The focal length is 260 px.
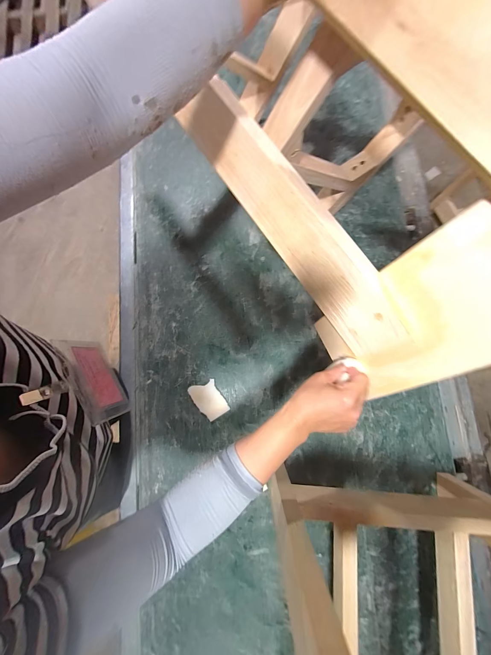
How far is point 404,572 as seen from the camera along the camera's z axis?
0.62m

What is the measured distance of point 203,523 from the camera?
0.975ft

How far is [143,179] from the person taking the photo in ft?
2.63

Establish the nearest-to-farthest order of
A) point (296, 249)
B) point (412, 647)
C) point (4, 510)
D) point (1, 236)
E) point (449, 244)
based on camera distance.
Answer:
point (4, 510) < point (449, 244) < point (296, 249) < point (412, 647) < point (1, 236)

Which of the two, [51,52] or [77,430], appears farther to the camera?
[77,430]

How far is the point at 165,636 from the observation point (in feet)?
2.01

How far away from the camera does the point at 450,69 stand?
0.21 meters

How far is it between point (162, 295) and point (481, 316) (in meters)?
0.69

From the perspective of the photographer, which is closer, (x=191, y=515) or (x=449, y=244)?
(x=449, y=244)

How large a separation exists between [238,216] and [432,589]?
108.5 cm

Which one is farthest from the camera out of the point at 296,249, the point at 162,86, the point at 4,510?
the point at 296,249

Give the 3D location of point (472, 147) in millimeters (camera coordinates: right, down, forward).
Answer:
(190, -151, 216)

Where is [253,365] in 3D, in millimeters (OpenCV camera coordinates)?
(23, 105, 705)

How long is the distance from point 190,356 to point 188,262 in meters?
0.28

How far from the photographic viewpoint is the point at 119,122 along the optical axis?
223 millimetres

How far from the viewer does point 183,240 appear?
2.537 ft

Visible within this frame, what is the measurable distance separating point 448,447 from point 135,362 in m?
0.86

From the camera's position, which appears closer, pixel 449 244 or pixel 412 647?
pixel 449 244

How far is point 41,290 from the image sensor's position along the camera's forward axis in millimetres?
1547

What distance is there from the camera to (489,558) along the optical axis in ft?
2.10

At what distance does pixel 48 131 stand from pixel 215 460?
36.0 cm

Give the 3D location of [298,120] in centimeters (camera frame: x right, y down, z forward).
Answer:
(7.6, -29.6, 36.9)

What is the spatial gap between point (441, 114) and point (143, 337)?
709 millimetres
